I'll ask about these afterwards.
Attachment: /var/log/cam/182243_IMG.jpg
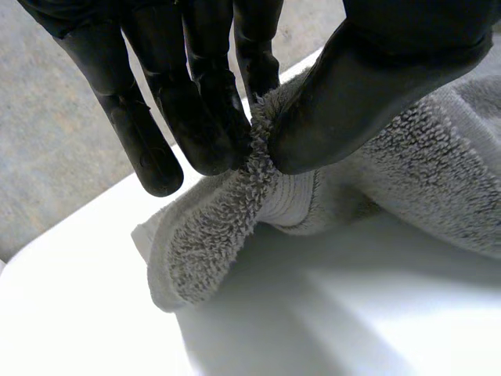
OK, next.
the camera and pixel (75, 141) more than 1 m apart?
no
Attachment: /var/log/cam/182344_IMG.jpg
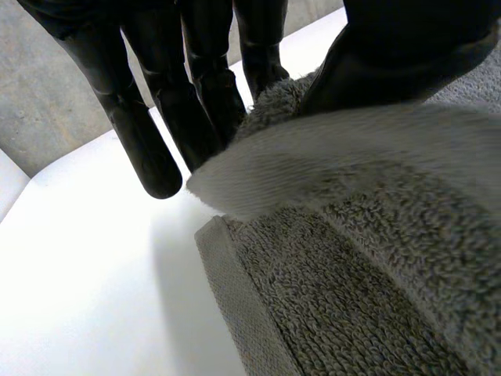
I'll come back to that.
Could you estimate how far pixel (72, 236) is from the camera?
approx. 0.306 m
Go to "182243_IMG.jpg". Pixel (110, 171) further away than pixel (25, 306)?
yes
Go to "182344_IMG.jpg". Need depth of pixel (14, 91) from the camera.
approx. 0.456 m
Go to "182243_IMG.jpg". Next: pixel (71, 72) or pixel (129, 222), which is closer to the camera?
pixel (129, 222)
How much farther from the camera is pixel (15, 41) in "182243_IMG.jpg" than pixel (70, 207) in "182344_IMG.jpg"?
0.165 m
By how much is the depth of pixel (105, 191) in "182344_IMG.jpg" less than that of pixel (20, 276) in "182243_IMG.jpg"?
0.157 m
